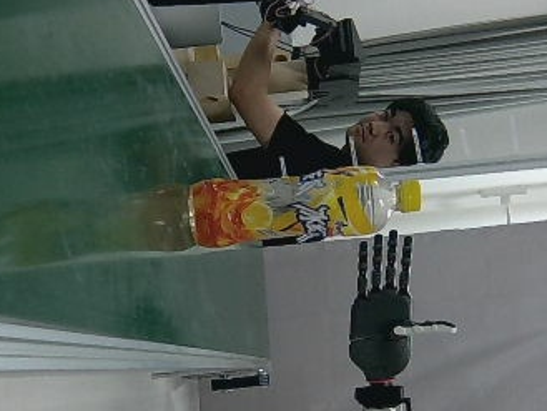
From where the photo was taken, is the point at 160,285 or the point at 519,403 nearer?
the point at 160,285

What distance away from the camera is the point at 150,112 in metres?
0.59

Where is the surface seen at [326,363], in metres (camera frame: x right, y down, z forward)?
(0.123, 0.365, 1.753)

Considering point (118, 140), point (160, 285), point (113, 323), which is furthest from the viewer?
point (160, 285)

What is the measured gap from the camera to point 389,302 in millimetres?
1396

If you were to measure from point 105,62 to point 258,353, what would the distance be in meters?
0.87

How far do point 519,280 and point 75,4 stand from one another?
59.69 inches

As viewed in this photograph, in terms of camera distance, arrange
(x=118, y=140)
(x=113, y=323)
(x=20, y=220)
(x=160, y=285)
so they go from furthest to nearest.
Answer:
(x=160, y=285)
(x=118, y=140)
(x=113, y=323)
(x=20, y=220)

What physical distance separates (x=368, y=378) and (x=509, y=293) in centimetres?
53.2

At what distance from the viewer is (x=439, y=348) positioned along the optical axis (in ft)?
5.71

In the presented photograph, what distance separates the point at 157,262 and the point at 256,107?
1517 millimetres

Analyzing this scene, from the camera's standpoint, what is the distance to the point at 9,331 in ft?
0.94

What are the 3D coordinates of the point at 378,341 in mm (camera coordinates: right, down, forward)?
(189, 246, 1373)

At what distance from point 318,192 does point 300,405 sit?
1091mm

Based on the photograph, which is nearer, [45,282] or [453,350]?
[45,282]

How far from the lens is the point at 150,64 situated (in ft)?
2.01

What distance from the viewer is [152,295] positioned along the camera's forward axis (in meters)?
0.54

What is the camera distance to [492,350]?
5.670 ft

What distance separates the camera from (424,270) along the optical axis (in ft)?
5.85

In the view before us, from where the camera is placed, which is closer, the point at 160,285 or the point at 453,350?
the point at 160,285

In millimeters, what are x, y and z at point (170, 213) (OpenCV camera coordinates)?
(-85, 7, 634)

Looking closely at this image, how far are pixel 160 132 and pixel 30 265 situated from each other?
0.32 metres

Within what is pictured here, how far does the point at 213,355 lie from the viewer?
79.8 centimetres
